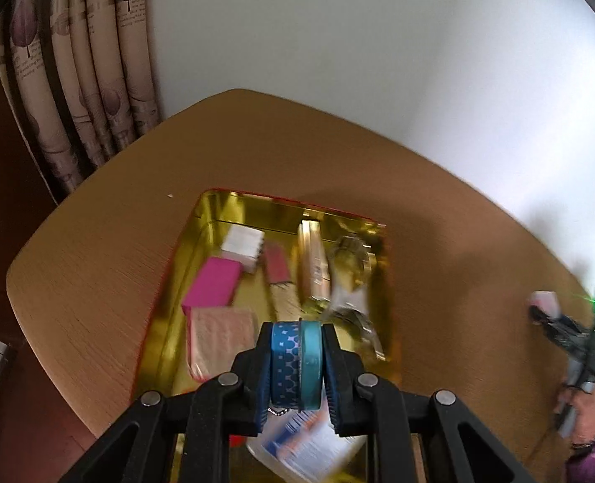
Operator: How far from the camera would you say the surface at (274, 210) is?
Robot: about 26.3 centimetres
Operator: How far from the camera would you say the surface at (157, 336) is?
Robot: about 16.9 centimetres
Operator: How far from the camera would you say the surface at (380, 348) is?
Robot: about 19.8 centimetres
